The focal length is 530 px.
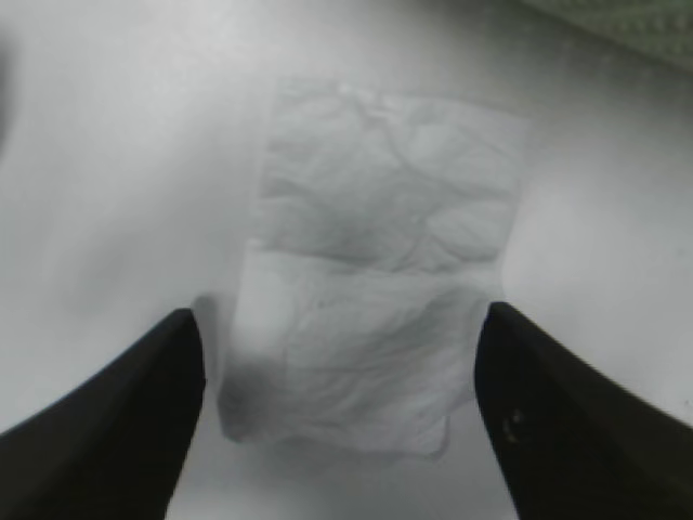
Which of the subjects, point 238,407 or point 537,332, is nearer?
point 537,332

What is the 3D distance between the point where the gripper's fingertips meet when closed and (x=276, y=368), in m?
0.03

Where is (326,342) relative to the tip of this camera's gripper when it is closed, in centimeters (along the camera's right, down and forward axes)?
(-0.5, 0.1, 1.6)

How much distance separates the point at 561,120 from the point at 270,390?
100 mm

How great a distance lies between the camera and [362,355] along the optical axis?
139mm

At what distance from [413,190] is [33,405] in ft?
0.36

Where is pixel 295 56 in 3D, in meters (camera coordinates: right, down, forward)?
(-0.012, -0.042, 0.122)

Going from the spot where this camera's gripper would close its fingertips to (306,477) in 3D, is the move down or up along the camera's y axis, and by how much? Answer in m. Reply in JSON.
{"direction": "down", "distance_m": 0.039}

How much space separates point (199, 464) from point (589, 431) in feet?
0.34

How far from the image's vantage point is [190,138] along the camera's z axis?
12.4 centimetres

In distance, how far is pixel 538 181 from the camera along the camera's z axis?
0.14 meters

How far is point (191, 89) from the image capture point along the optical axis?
4.78 inches

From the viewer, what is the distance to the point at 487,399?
0.12 m

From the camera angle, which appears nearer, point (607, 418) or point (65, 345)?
point (607, 418)

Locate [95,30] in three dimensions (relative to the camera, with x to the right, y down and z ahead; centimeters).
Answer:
(-5.5, -4.6, 11.7)

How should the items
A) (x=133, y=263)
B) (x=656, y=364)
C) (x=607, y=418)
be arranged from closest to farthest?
(x=607, y=418) → (x=133, y=263) → (x=656, y=364)

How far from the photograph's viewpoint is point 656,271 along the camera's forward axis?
144mm

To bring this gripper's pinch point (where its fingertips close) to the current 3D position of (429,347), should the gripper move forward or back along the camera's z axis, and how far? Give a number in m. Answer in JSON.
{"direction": "forward", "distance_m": 0.019}

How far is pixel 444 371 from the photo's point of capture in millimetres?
143

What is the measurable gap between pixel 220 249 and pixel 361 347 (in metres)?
0.04

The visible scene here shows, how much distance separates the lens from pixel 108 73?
119 millimetres

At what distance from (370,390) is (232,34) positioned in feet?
0.31

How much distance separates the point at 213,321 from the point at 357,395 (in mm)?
43

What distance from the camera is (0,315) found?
128 mm

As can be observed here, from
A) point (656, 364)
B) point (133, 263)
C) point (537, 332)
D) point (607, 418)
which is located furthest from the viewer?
point (656, 364)

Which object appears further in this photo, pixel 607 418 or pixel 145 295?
pixel 145 295

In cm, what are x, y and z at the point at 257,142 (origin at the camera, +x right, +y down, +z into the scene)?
(-2.2, -2.3, 12.5)
